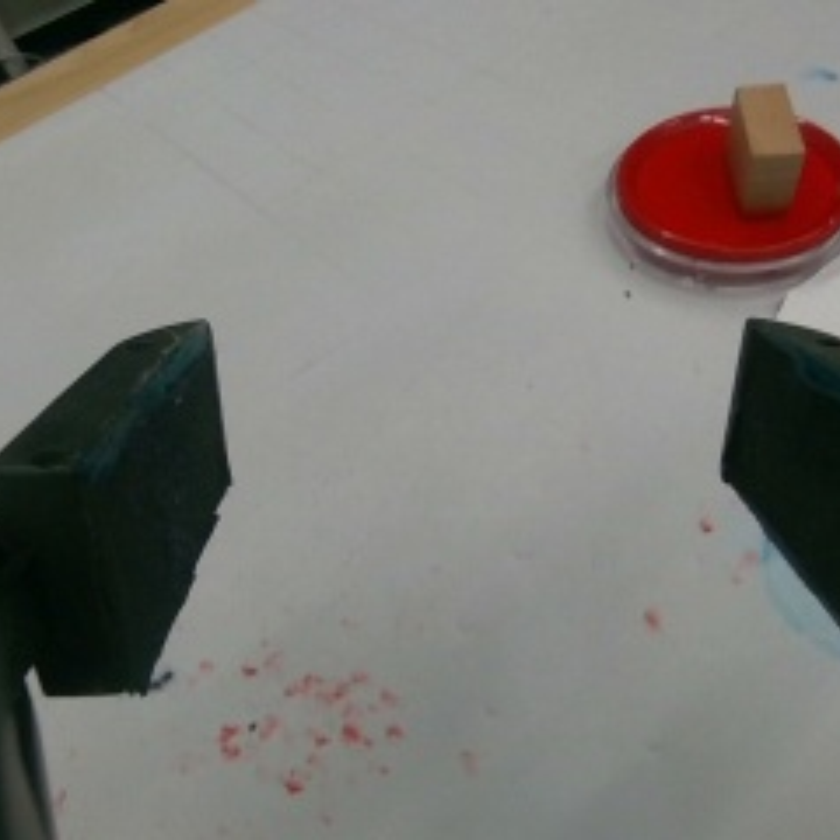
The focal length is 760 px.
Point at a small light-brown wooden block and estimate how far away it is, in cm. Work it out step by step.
Position in the image: (764, 148)
Edge pixels: (766, 85), (766, 211)
Size in the image = 211 − 85 = 126 px
Actual size ≈ 3.9 cm
Distance from the camera = focal length × actual size ÷ size in the image = 760 × 3.9 ÷ 126 = 23.5 cm
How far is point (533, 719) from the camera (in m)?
0.17
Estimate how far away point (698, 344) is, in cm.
22.7
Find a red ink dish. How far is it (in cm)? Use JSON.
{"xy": [712, 246], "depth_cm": 23.0}
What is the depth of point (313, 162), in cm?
31.1
